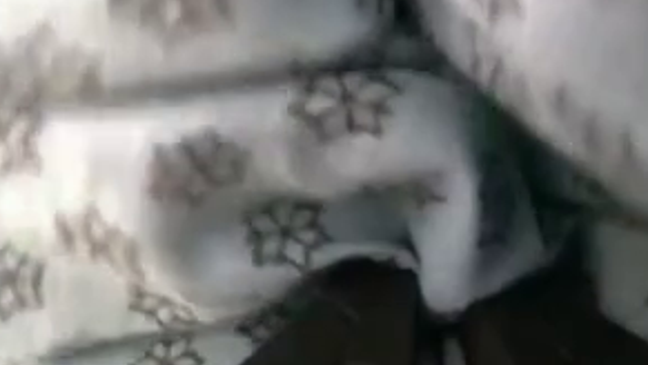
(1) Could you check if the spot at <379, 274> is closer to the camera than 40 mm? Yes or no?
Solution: no
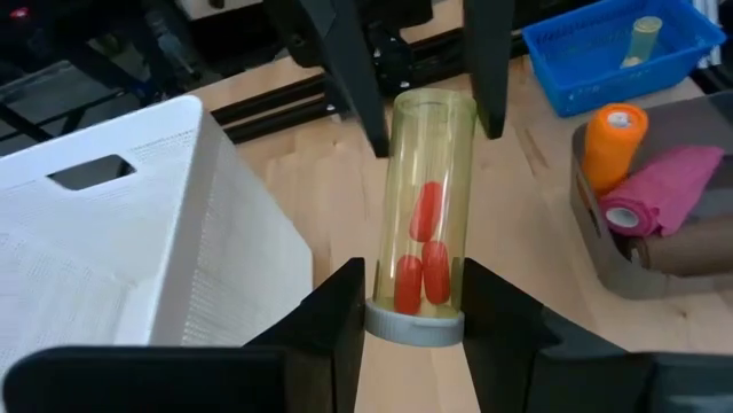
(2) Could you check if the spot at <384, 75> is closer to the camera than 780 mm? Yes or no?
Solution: yes
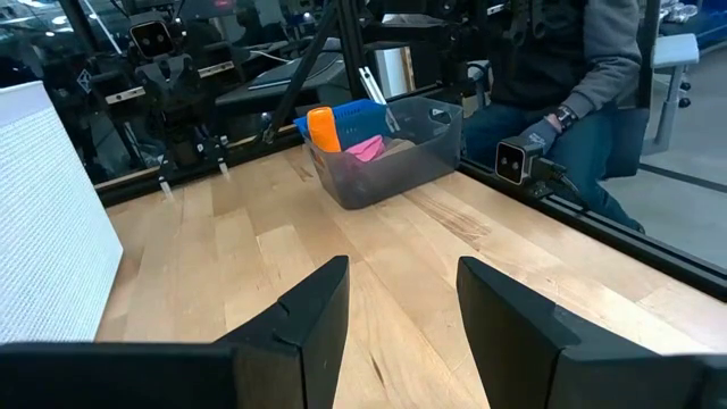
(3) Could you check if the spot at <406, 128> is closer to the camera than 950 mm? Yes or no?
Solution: yes
